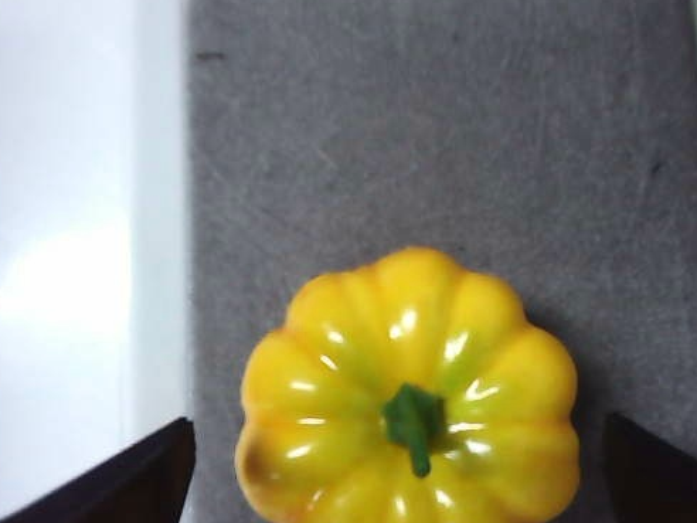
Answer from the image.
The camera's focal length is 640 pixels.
**Question:** How far must you still advance to be level with the curved green stem? Answer in centimetres. Digits only.
**Answer:** 0.9

**Question:** Exercise: find the lateral displacement from the fingertips to the curved green stem. Answer in centimetres.
**Answer:** right: 0.2

